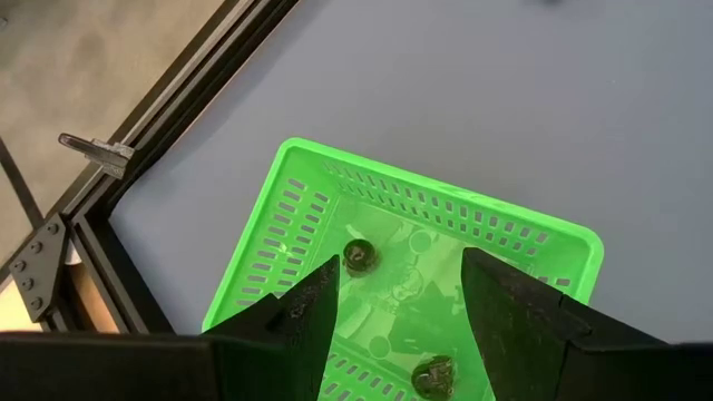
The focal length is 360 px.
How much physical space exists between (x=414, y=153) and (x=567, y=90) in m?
0.094

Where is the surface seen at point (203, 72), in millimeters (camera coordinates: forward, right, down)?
(284, -124, -104)

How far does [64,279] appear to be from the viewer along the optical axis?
0.284 metres

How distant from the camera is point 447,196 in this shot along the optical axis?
159 millimetres

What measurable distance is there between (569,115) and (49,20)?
7.947ft

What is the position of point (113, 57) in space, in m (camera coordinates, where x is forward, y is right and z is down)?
(1.553, -1.074, -0.640)

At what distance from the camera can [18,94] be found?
1715 millimetres

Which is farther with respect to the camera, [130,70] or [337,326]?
[130,70]

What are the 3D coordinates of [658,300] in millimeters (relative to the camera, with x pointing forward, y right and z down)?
(171, 144, 46)

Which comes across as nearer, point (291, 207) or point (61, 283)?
point (291, 207)

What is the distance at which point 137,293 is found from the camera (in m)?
0.256

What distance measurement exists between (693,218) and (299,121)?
233mm

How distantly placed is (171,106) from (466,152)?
0.231 meters

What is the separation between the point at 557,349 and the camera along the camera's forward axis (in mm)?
61

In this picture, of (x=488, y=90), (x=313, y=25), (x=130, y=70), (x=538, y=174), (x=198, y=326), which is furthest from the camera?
(x=130, y=70)

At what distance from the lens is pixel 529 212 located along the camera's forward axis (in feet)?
0.474

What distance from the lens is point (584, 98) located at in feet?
0.665

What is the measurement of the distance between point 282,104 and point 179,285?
152mm

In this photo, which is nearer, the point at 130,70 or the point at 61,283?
the point at 61,283

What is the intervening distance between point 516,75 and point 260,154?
179mm

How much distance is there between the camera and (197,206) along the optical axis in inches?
10.67

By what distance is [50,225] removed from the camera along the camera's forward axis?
0.294 metres

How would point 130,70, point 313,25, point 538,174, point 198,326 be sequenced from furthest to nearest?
point 130,70 → point 313,25 → point 198,326 → point 538,174
